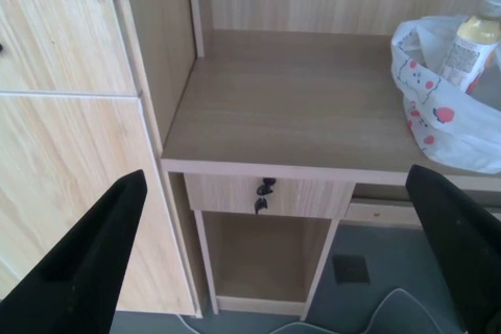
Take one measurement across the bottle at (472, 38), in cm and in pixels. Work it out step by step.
Physical size ≈ 6.4 cm
Edge pixels: (457, 30), (493, 49)
Size in pixels = √((493 − 457)² + (49 − 30)²) = 41 px
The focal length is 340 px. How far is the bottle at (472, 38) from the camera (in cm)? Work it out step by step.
Distance = focal length × physical size / size in pixels = 340 × 6.4 / 41 = 53.1 cm
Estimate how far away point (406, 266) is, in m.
1.160
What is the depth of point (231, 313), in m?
1.073
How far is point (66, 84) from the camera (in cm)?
44.6
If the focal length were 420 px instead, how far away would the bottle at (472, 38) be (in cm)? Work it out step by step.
Distance = focal length × physical size / size in pixels = 420 × 6.4 / 41 = 65.6 cm
